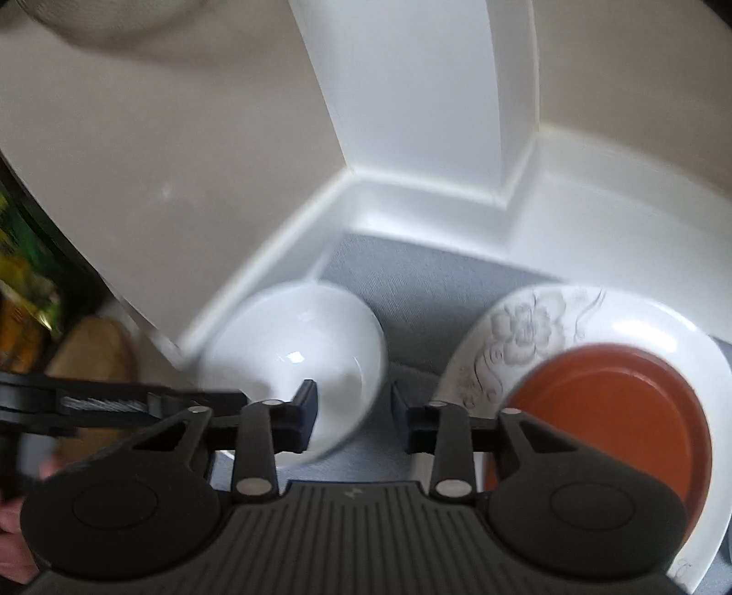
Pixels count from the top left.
Guess how far the spot at column 465, row 440 is from the lens. Answer in cm. No need to be exact. Reply in plain English. Maybe 8 cm.
Guess how far the spot at column 374, row 458 is from the lens. Answer in cm. No need to be exact. Reply in plain English. Maybe 20 cm.
Guess how far the spot at column 587, row 292 is from the lens. Answer in cm. No need to be exact. Reply in plain English. Maybe 18 cm.
Guess how far the spot at column 265, row 213 is from the lens. Answer in cm. No need to be exact. Reply in plain English. Maybe 25 cm.
Guess how far the spot at column 406, row 505 is from the lens. Answer in cm. No need to be exact. Reply in plain English. Maybe 5 cm.
Guess how far the spot at column 200, row 235 is from the lens. Answer in cm. No need to be exact. Reply in plain English. Maybe 21 cm.
How far is the spot at column 200, row 235 away from the spot at column 406, row 505 (cm)? No need to be exact. Reply in plain English. 21 cm or so.
Does the spot at column 570, row 83 sit beyond the 9 cm mark from the camera? yes
